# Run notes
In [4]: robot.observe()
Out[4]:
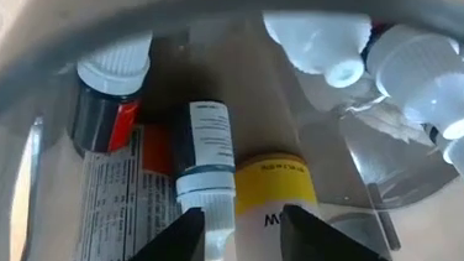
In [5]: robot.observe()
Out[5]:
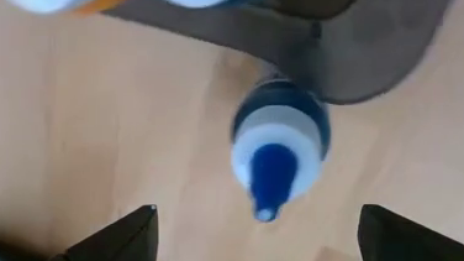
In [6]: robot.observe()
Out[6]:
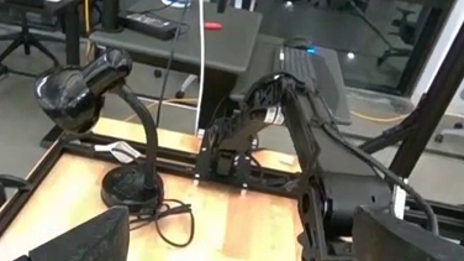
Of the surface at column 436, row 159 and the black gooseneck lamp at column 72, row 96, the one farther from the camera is the surface at column 436, row 159.
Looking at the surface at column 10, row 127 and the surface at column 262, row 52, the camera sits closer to the surface at column 262, row 52.
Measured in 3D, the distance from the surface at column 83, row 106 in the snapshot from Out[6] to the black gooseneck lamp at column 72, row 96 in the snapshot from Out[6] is 1 in.
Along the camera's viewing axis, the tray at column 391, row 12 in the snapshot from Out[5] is 5 in out.
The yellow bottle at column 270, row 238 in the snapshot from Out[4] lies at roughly 5 in from the camera.
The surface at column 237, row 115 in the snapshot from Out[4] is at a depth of 6 in.
